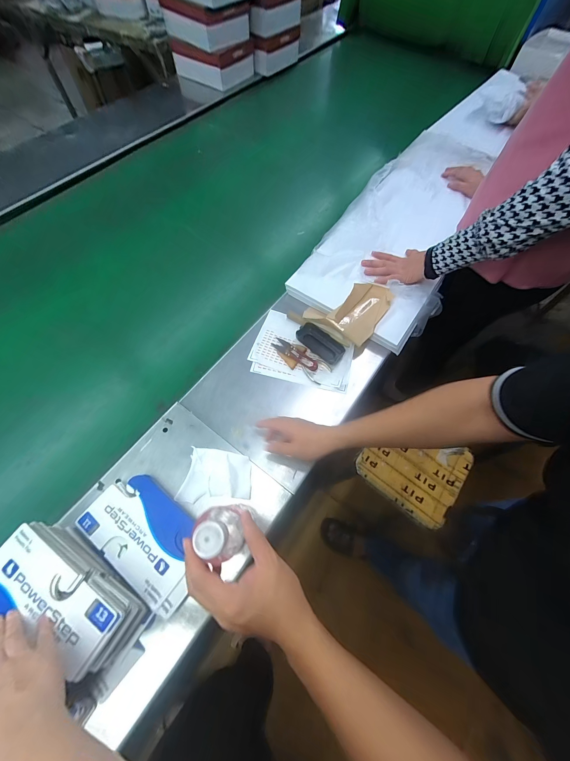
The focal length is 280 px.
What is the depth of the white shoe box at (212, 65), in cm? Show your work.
Opposite edges: (174, 65), (254, 66)
Real size ≈ 34.6 cm
Apparent size = sqrt((254 - 174)^2 + (66 - 65)^2) = 80 px
Distance from the camera = focal length * real size / apparent size = 280 * 34.6 / 80 = 121.1 cm
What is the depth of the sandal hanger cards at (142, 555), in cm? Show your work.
Opposite edges: (96, 498), (186, 597)
Real size ≈ 21.8 cm
Apparent size = sqrt((186 - 96)^2 + (597 - 498)^2) = 134 px
Distance from the camera = focal length * real size / apparent size = 280 * 21.8 / 134 = 45.6 cm
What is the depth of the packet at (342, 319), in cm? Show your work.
Opposite edges: (307, 308), (367, 340)
Real size ≈ 15.3 cm
Apparent size = sqrt((367 - 307)^2 + (340 - 308)^2) = 68 px
Distance from the camera = focal length * real size / apparent size = 280 * 15.3 / 68 = 63.0 cm
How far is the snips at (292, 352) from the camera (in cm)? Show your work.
Opposite edges: (279, 337), (311, 371)
Real size ≈ 10.2 cm
Apparent size = sqrt((311 - 279)^2 + (371 - 337)^2) = 47 px
Distance from the camera = focal length * real size / apparent size = 280 * 10.2 / 47 = 60.8 cm
